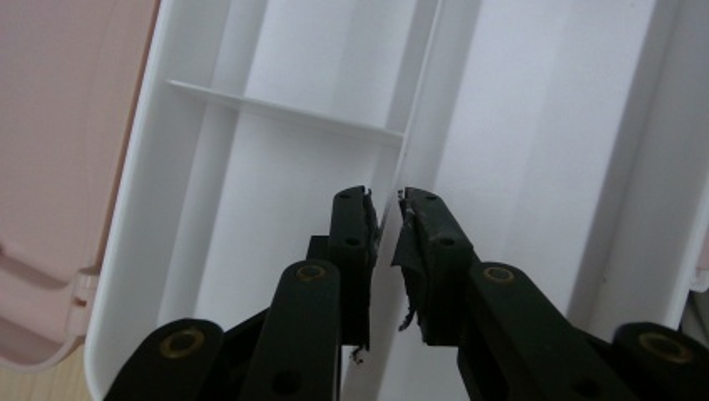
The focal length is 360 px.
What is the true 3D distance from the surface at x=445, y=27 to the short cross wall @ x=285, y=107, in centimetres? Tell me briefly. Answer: The straight-line distance between the surface at x=445, y=27 and the short cross wall @ x=285, y=107 is 6.2 cm.
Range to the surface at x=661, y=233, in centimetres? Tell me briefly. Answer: From the lens, the surface at x=661, y=233 is about 10.3 cm away.
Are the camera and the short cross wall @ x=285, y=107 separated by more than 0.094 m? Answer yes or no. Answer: Yes.
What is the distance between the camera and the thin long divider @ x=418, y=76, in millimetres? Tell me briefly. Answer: The depth of the thin long divider @ x=418, y=76 is 126 mm.
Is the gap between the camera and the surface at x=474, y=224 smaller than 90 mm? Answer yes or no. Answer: No.
